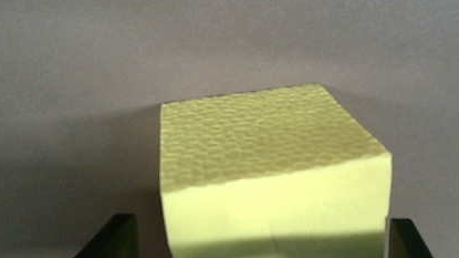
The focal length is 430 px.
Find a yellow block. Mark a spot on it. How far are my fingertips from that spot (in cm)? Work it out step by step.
Where the fingertips would meet: pixel (264, 240), depth: about 16.4 cm
Yellow block: pixel (277, 183), depth: about 10.1 cm
Forward = object depth - fingertip depth = 10.1 - 16.4 = -6.3 cm
Right of the fingertips: about 0.7 cm
Down from the fingertips: about -3.7 cm
Total distance = sqrt(forward^2 + right^2 + down^2) = sqrt((-6.3)^2 + 0.7^2 + (-3.7)^2) = 7.3 cm
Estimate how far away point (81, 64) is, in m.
0.139
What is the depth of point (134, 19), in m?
0.139
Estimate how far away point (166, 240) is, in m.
0.168
